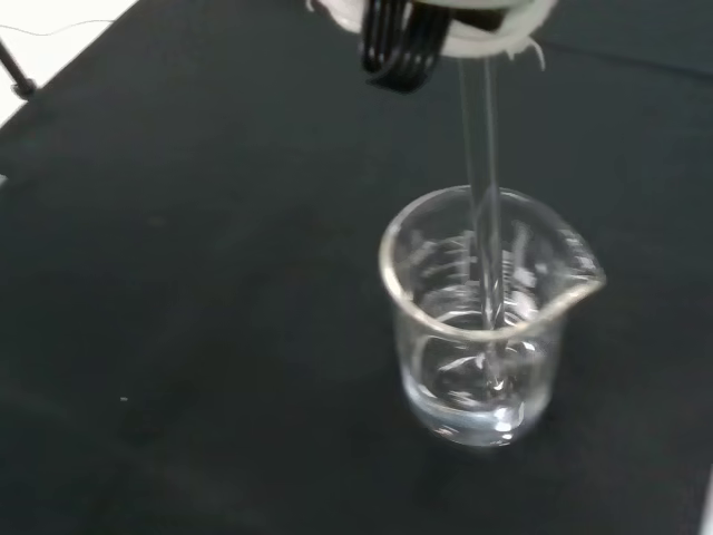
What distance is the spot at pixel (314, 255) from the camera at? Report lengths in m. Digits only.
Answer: 0.370
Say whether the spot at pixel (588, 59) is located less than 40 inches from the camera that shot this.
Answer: Yes
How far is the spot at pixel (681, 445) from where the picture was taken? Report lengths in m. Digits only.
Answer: 0.286
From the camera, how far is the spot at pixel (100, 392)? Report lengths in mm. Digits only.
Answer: 332
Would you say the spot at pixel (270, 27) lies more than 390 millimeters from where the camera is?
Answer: Yes
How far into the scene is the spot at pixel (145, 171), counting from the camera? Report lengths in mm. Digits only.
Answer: 424
